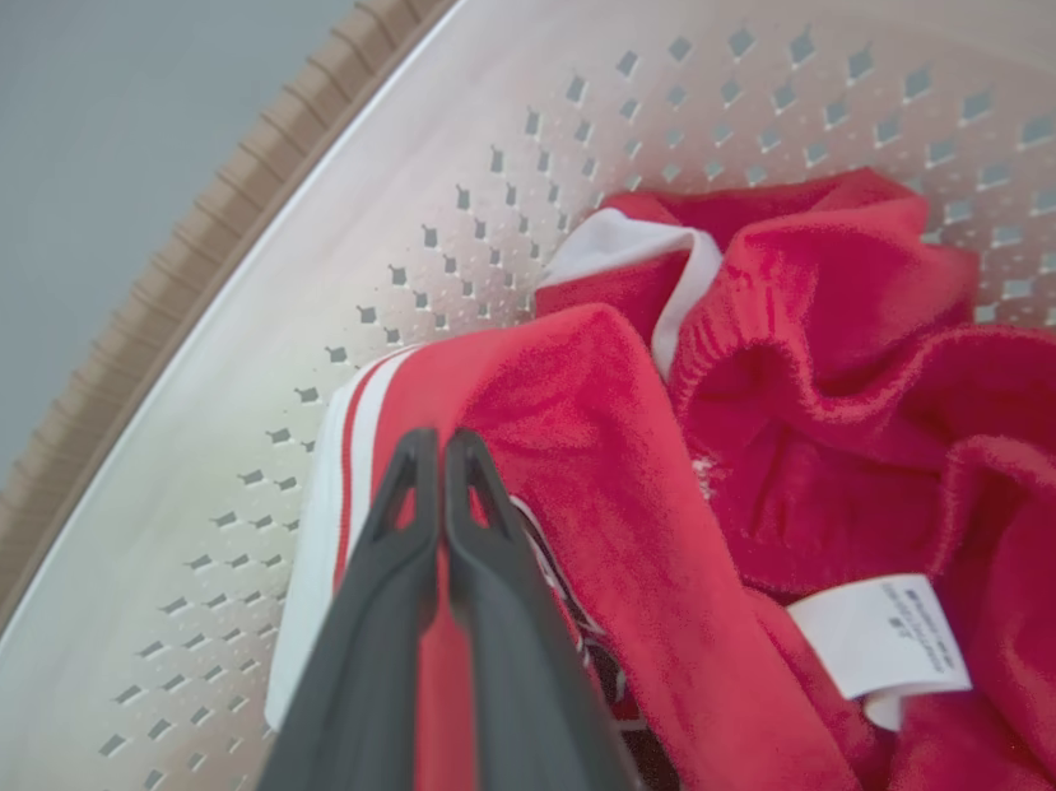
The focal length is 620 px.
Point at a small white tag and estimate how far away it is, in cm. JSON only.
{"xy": [870, 622], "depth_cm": 14.6}
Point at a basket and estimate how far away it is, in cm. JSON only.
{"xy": [576, 59], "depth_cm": 15.1}
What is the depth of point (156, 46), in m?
0.353
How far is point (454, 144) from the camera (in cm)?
14.8
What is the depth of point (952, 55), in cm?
12.4
